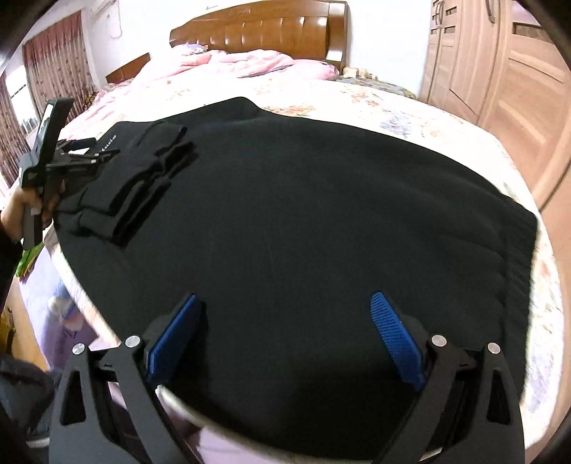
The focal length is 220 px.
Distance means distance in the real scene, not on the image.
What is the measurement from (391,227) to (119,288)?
0.205 metres

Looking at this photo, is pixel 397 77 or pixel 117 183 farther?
pixel 397 77

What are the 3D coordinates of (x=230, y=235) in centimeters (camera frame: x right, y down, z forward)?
(-4.0, -0.3, 14.8)

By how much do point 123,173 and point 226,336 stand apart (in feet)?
0.595

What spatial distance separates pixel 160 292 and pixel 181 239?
0.139ft

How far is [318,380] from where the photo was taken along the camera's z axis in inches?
3.69

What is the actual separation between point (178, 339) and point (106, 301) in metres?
0.097

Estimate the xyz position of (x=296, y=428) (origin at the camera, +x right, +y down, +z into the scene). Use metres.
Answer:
(0.004, 0.091, 0.077)

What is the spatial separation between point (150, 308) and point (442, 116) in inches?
19.96

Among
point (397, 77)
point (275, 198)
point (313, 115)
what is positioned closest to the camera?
point (275, 198)

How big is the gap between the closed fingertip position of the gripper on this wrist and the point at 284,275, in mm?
16

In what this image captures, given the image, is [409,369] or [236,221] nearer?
[409,369]

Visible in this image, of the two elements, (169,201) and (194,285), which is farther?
(169,201)

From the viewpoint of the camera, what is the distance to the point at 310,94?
1.079 feet

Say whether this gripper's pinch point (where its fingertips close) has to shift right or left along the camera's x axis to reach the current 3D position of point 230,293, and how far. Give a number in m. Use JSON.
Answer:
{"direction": "left", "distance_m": 0.035}

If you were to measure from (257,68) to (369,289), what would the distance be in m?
1.228

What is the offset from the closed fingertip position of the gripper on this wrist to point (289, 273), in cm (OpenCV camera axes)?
(0.0, -1.6, 0.1)

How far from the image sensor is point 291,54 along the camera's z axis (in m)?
1.204

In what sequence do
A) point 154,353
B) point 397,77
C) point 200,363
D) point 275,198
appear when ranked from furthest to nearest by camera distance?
1. point 397,77
2. point 275,198
3. point 200,363
4. point 154,353

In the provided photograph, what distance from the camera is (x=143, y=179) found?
166 millimetres

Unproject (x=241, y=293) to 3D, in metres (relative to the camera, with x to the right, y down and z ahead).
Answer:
(-0.027, 0.031, 0.124)

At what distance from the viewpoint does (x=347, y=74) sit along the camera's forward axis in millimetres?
1215

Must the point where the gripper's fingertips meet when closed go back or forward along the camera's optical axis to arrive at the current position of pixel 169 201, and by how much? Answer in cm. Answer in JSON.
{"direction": "forward", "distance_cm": 4.0}

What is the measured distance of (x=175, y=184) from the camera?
0.180 metres

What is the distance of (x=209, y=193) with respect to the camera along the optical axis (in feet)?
0.566

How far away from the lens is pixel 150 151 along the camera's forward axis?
0.625 feet

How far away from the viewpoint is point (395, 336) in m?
0.083
